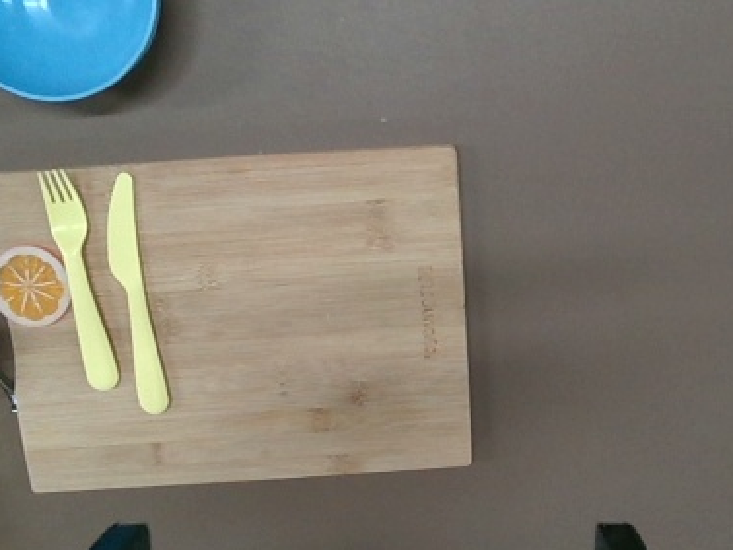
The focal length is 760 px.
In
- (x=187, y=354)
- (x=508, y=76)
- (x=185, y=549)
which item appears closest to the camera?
(x=508, y=76)

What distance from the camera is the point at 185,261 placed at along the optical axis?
1.769 ft

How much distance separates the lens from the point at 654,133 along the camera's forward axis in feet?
1.70

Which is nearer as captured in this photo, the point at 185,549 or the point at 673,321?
the point at 673,321

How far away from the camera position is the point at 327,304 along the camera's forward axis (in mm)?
542

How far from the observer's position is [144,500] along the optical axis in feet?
1.96

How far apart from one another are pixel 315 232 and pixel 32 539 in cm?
33.5

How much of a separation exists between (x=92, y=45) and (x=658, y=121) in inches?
15.35

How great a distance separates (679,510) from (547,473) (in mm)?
111

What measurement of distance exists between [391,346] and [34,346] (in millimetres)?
256

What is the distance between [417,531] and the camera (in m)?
0.59

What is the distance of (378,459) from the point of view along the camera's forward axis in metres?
0.57

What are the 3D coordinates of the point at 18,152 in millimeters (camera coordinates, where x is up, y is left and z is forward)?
(86, 243, 543)

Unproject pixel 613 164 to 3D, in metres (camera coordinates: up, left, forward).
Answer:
(0.079, -0.176, 0.523)

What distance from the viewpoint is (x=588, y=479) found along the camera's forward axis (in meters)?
0.58

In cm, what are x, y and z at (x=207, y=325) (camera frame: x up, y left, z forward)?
(-3.6, 11.3, 54.9)

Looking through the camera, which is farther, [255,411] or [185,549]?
[185,549]

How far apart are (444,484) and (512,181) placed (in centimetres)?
23.8

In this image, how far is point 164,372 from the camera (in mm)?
557

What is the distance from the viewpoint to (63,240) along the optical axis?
1.752 feet

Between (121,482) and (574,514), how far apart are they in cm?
34.7

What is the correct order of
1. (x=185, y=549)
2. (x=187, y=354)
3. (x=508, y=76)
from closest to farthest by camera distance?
(x=508, y=76)
(x=187, y=354)
(x=185, y=549)
